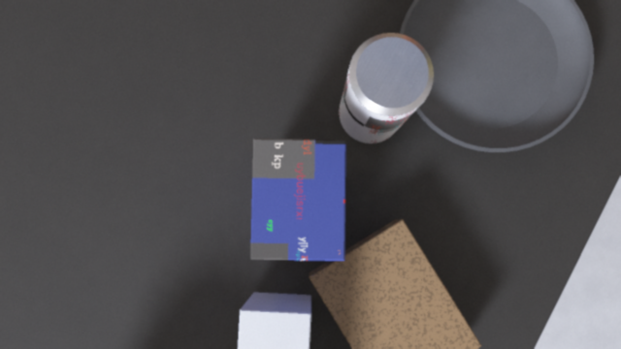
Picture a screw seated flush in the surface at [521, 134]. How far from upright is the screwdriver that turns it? 31°
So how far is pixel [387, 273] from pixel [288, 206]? 0.13 m
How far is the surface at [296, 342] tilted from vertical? 90°
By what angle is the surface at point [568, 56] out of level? 27°
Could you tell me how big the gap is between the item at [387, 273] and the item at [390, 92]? 0.07 m
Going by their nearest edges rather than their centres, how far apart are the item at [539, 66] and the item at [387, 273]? 0.08 m
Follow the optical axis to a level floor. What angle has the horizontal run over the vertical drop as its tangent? 5°
